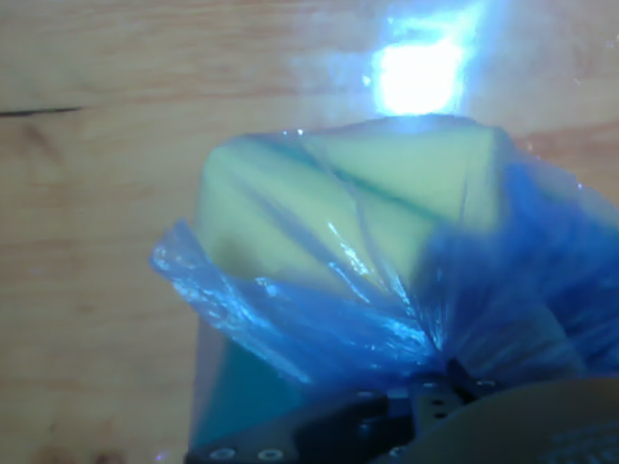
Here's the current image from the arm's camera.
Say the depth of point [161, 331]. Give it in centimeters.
It's 40.5 centimeters away.
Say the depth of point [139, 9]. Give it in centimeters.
It's 38.1 centimeters away.
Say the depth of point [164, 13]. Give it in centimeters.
It's 37.8 centimeters away.
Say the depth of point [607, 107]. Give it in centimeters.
It's 34.1 centimeters away.
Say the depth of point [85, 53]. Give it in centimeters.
It's 39.0 centimeters away.
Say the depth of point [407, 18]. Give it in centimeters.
It's 35.5 centimeters away.
